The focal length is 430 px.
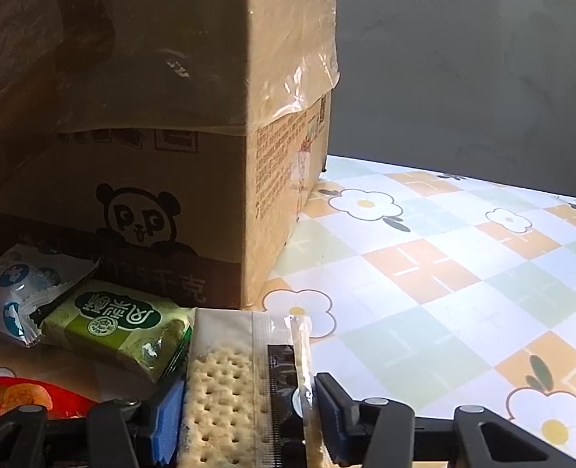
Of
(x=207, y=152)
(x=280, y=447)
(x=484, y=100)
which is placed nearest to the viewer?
(x=280, y=447)

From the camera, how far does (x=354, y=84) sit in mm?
1392

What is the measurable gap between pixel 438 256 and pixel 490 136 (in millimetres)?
1340

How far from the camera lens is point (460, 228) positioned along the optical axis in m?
0.315

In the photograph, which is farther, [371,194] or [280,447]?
[371,194]

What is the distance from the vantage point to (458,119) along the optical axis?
1.396 meters

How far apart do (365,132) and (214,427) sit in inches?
57.45

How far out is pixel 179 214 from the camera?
7.39 inches

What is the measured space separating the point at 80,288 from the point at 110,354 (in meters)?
0.044

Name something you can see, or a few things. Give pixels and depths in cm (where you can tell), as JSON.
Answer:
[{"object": "green packet", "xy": [117, 326], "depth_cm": 17.9}, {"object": "red packet", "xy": [12, 404]}, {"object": "tall box", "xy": [111, 95], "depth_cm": 16.3}, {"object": "flowered check cloth", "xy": [455, 270], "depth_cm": 26.3}]

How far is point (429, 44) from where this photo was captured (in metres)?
1.286

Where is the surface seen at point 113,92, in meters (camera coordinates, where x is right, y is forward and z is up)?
(-0.070, 0.162, 0.060)

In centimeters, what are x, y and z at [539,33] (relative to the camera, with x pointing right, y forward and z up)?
(86.3, 118.9, 69.6)

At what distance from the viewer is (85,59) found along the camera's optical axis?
0.521ft

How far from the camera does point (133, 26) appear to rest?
148mm

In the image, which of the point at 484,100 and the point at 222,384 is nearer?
the point at 222,384

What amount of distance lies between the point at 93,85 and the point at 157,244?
0.080 meters

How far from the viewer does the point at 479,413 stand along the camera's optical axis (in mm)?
83
